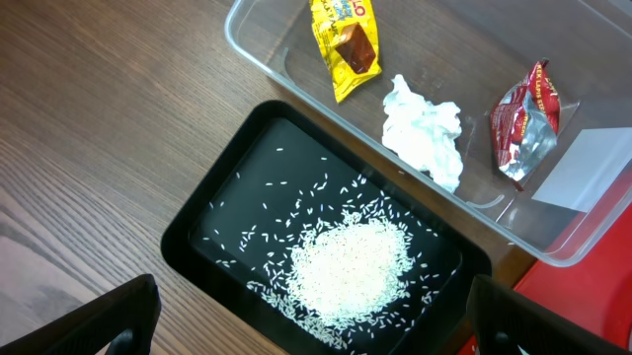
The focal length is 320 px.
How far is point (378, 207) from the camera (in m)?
0.330
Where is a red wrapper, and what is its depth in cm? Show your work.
Pixel: (525, 113)
Edge pixels: (504, 95), (554, 145)
Size in the image = √((554 - 504)² + (145 - 95)²) = 71 px
Physical size ≈ 6.3 cm
Depth = focal length × physical size / size in the image = 320 × 6.3 / 71 = 28.4 cm
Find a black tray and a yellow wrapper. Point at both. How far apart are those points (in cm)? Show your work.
Black tray: pixel (220, 213), depth ≈ 33.5 cm
Yellow wrapper: pixel (337, 14), depth ≈ 27.1 cm
Gap in the image plane ≈ 21.2 cm
Depth gap = 33.5 - 27.1 = 6.4 cm
Straight-line distance = √(gap in the image plane² + depth gap²) = √(21.2² + 6.4²) = 22.1 cm
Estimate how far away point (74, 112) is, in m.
0.335
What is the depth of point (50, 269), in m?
0.341
